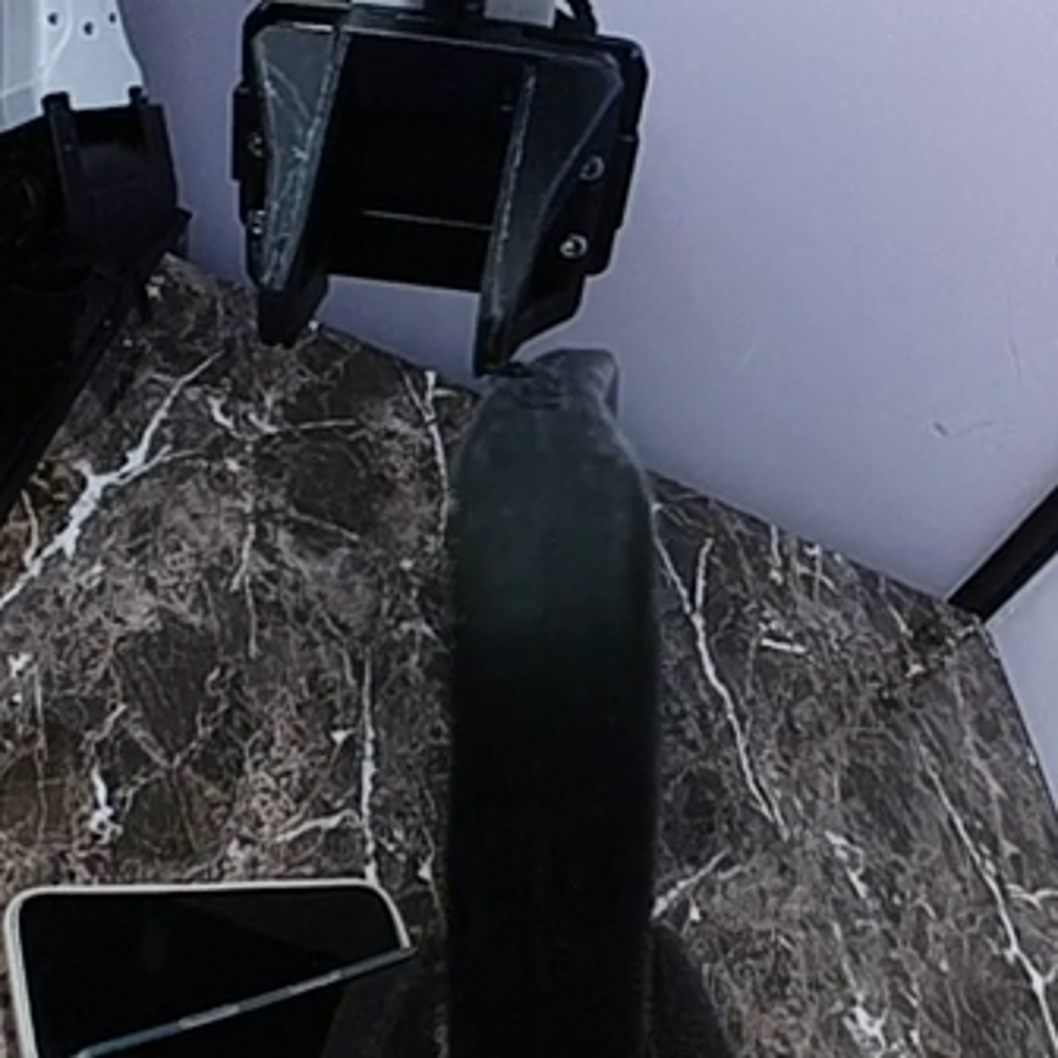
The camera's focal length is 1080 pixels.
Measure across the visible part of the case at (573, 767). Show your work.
Real size ≈ 1.2 cm
Edges: (452, 766), (656, 768)
Size in pixels = √((656 − 452)² + (768 − 766)²) = 204 px
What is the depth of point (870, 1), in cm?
62.3
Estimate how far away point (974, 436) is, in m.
0.817
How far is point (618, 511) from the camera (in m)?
0.060
